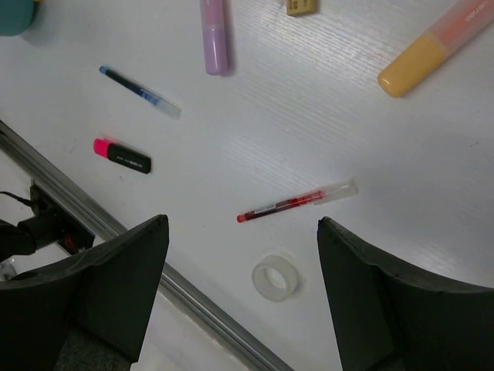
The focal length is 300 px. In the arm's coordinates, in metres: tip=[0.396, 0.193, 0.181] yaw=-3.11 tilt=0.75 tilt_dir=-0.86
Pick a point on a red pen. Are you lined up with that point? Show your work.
Red pen: at (333, 192)
Going straight down, the gripper lands at: (337, 158)
Error right in the image ≈ -0.001 m
Error up in the image ≈ -0.034 m
Image right, in the arm's axes = (cos(yaw), sin(yaw)) = (cos(-3.11), sin(-3.11)) = (-1.000, -0.032)
Image up, in the arm's axes = (-sin(yaw), cos(yaw)) = (0.032, -1.000)
Move = error right * image right + error up * image up = -0.001 * (-1.000, -0.032) + (-0.034) * (0.032, -1.000) = (0.000, 0.034) m
New position = tip + move = (0.396, 0.193) + (0.000, 0.034) = (0.396, 0.227) m
Distance to move = sqrt(0.000^2 + 0.034^2) = 0.034 m
Lined up (within 0.02 m)? 0.034 >= 0.02, so no
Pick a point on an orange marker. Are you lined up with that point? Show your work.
Orange marker: at (471, 15)
Going straight down, the gripper lands at: (337, 158)
Error right in the image ≈ 0.083 m
Error up in the image ≈ 0.109 m
Image right, in the arm's axes = (cos(yaw), sin(yaw)) = (cos(-3.11), sin(-3.11)) = (-1.000, -0.032)
Image up, in the arm's axes = (-sin(yaw), cos(yaw)) = (0.032, -1.000)
Move = error right * image right + error up * image up = 0.083 * (-1.000, -0.032) + 0.109 * (0.032, -1.000) = (-0.080, -0.112) m
New position = tip + move = (0.396, 0.193) + (-0.080, -0.112) = (0.316, 0.081) m
Distance to move = sqrt((-0.080)^2 + (-0.112)^2) = 0.138 m
Lined up (within 0.02 m)? 0.138 >= 0.02, so no
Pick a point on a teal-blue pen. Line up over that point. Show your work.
Teal-blue pen: at (167, 107)
Going straight down, the gripper lands at: (337, 158)
Error right in the image ≈ -0.214 m
Error up in the image ≈ 0.040 m
Image right, in the arm's axes = (cos(yaw), sin(yaw)) = (cos(-3.11), sin(-3.11)) = (-1.000, -0.032)
Image up, in the arm's axes = (-sin(yaw), cos(yaw)) = (0.032, -1.000)
Move = error right * image right + error up * image up = -0.214 * (-1.000, -0.032) + 0.040 * (0.032, -1.000) = (0.215, -0.033) m
New position = tip + move = (0.396, 0.193) + (0.215, -0.033) = (0.611, 0.160) m
Distance to move = sqrt(0.215^2 + (-0.033)^2) = 0.218 m
Already lined up (within 0.02 m)? 0.218 >= 0.02, so no
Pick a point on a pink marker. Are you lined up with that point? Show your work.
Pink marker: at (213, 15)
Going straight down, the gripper lands at: (337, 158)
Error right in the image ≈ -0.126 m
Error up in the image ≈ 0.130 m
Image right, in the arm's axes = (cos(yaw), sin(yaw)) = (cos(-3.11), sin(-3.11)) = (-1.000, -0.032)
Image up, in the arm's axes = (-sin(yaw), cos(yaw)) = (0.032, -1.000)
Move = error right * image right + error up * image up = -0.126 * (-1.000, -0.032) + 0.130 * (0.032, -1.000) = (0.130, -0.126) m
New position = tip + move = (0.396, 0.193) + (0.130, -0.126) = (0.526, 0.067) m
Distance to move = sqrt(0.130^2 + (-0.126)^2) = 0.181 m
Lined up (within 0.02 m)? 0.181 >= 0.02, so no
